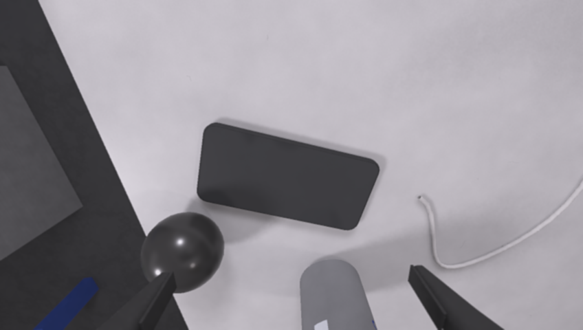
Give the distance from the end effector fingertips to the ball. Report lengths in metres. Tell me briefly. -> Distance is 0.112 m.
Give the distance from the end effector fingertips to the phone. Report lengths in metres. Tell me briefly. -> Distance is 0.113 m.
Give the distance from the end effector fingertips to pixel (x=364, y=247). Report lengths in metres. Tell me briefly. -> Distance is 0.169 m.
